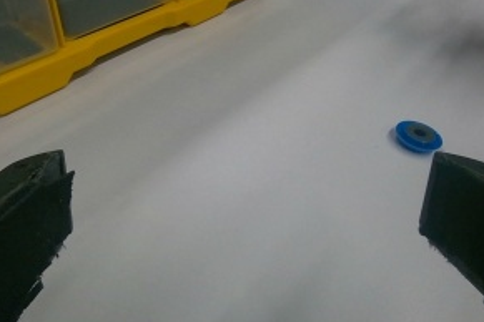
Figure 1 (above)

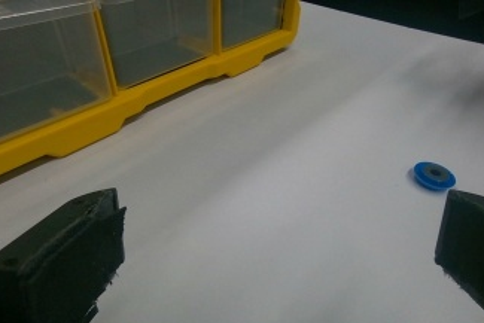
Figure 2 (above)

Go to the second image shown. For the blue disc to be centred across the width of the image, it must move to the left.
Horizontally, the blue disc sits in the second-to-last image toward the right.
